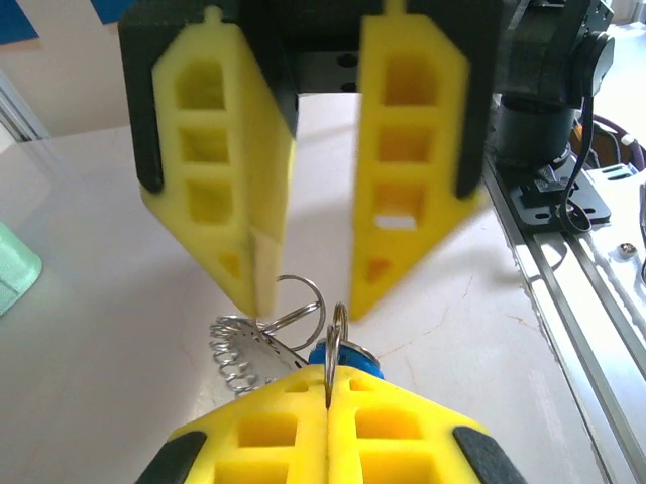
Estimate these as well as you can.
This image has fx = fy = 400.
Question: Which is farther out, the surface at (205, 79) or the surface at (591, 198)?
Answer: The surface at (591, 198).

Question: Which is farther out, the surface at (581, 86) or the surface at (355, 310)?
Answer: The surface at (581, 86).

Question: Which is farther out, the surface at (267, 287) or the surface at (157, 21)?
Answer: The surface at (267, 287).

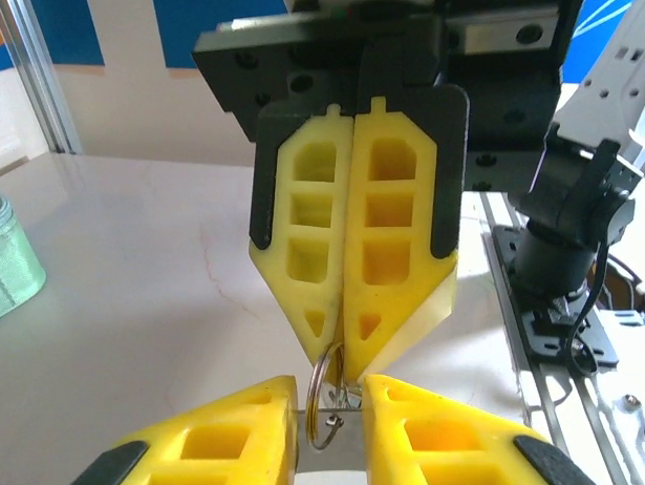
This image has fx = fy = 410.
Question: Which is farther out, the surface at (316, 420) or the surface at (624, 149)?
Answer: The surface at (624, 149).

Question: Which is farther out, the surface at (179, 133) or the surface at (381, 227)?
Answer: The surface at (179, 133).

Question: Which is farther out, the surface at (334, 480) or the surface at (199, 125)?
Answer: The surface at (199, 125).

